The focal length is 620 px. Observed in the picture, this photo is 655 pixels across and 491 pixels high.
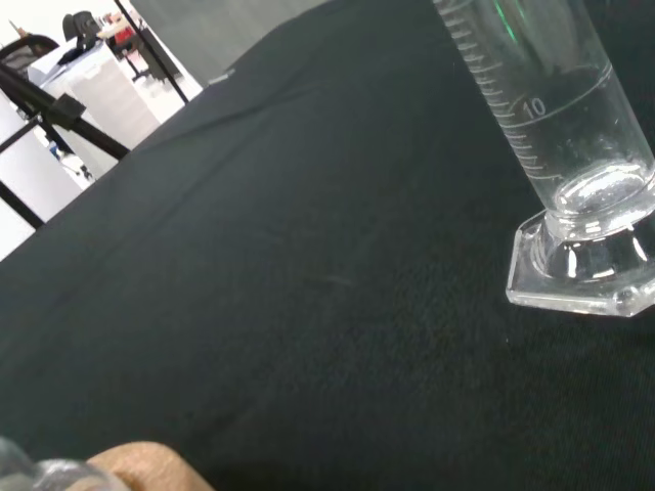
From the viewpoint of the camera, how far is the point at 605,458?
0.491 ft

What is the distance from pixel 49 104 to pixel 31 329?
412 mm

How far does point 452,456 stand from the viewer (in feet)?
0.565

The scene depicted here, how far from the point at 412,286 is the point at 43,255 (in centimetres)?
43.7

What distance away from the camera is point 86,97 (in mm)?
2470

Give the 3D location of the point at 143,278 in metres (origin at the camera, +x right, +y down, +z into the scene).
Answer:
(-0.118, 0.021, 0.398)

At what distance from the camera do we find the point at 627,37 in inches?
12.63

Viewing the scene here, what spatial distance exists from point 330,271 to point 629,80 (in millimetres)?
161

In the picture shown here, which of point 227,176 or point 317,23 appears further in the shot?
point 317,23

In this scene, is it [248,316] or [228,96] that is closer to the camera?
[248,316]

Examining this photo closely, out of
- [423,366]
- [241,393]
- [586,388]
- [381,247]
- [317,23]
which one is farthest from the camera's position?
[317,23]

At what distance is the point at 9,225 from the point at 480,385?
244.6 cm

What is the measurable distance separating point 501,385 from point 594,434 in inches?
1.23

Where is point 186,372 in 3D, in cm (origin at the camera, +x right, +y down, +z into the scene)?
(-6.4, 5.6, 27.9)

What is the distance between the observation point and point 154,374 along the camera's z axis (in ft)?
0.962

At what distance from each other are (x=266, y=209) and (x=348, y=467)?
222 millimetres

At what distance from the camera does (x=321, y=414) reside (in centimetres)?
21.2

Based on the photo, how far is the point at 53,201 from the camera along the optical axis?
340.7 cm

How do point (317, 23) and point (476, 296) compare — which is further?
point (317, 23)

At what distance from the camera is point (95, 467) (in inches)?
6.94

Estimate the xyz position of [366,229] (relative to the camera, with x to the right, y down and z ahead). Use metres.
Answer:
(0.018, -0.008, 0.299)

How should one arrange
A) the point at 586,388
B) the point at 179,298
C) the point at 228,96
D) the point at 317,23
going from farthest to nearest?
the point at 317,23
the point at 228,96
the point at 179,298
the point at 586,388

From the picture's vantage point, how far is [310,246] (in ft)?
1.038
